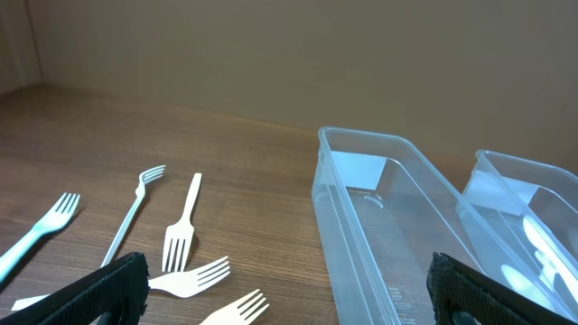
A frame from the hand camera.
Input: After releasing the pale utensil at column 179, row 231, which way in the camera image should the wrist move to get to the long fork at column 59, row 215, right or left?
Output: left
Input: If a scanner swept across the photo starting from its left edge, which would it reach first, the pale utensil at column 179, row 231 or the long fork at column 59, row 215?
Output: the long fork
